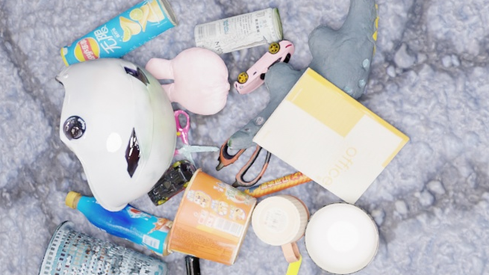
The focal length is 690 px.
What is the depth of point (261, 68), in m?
1.145
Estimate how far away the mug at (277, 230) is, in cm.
112.5
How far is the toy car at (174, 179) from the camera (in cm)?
122.3
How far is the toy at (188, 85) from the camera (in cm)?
119.7
